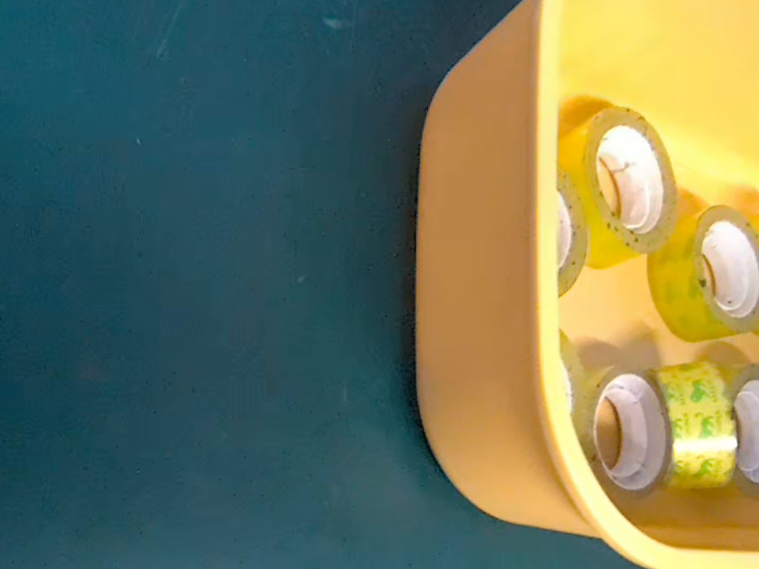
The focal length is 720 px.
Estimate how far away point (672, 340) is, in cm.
26.7
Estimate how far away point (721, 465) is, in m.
0.228
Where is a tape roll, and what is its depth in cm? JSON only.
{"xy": [611, 151], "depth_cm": 24.3}
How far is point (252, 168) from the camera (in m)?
0.197
